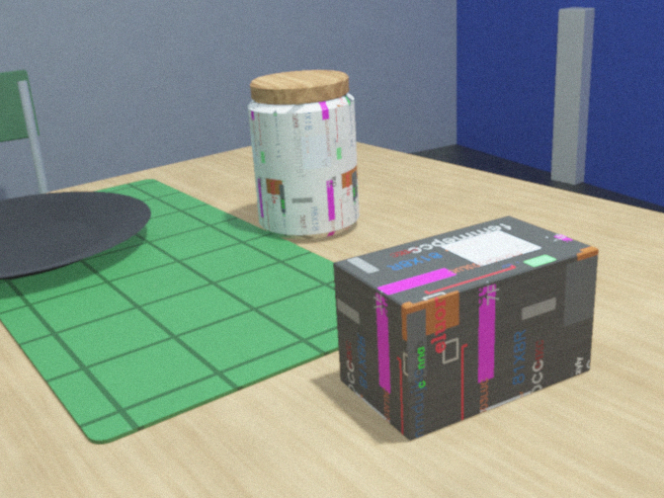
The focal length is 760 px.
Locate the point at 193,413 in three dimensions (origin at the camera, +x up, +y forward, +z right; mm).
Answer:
(-88, 405, -74)

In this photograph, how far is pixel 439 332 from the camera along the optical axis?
0.360 metres

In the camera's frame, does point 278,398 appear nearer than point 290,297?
Yes

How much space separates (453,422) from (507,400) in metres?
0.035

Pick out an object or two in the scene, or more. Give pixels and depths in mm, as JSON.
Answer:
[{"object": "jar", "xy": [304, 153], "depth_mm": 603}, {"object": "plate", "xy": [19, 235], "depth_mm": 675}, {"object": "box", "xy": [463, 321], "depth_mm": 366}]

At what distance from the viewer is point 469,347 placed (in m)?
0.373

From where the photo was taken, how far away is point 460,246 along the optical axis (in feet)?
1.346

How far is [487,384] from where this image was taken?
38.7 cm

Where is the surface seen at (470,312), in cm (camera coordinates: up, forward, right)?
(-3.0, 36.6, 6.6)

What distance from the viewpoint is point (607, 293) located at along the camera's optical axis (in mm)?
513

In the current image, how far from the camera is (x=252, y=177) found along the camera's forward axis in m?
0.834

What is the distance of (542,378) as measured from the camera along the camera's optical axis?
0.406 meters

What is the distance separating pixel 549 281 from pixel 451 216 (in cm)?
29.0

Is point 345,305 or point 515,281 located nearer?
point 515,281

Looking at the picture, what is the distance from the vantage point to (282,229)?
0.631m

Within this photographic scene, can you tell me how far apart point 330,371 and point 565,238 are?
5.85 inches

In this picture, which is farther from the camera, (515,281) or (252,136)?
(252,136)

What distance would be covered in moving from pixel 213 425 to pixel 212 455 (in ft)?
0.083
